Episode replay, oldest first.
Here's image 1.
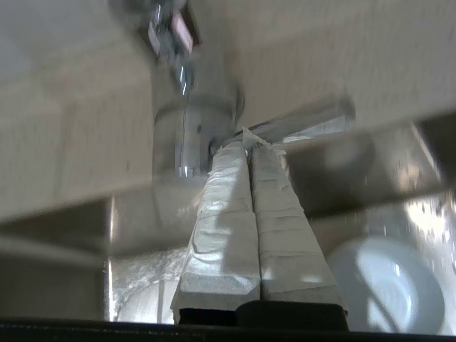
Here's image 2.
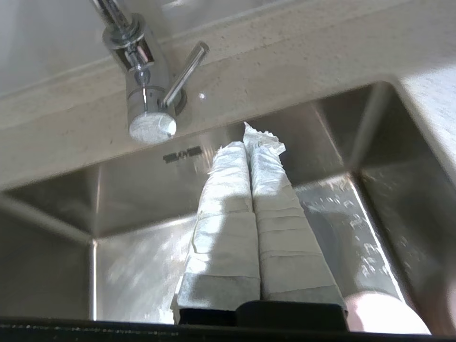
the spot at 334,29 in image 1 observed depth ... 22.2 cm.
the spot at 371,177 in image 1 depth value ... 28.2 cm.
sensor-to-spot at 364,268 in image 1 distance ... 38.1 cm.
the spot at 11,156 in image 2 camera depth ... 34.8 cm.
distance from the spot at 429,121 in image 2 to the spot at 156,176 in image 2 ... 31.3 cm.
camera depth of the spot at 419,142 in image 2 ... 31.5 cm.
